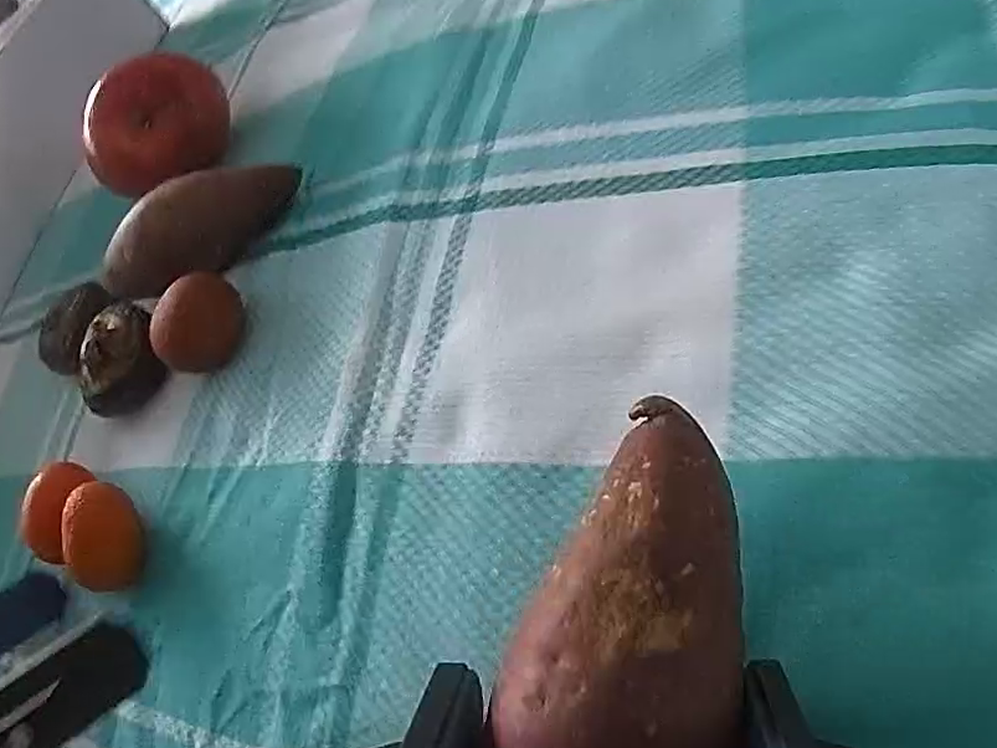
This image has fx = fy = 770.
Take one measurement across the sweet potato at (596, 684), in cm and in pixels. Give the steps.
True size ~ 3.4 cm
Edges: (500, 667), (738, 711)
Apparent size = sqrt((738 - 500)**2 + (711 - 667)**2) = 242 px
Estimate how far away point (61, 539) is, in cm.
19.5
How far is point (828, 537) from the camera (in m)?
0.134
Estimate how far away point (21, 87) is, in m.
0.319
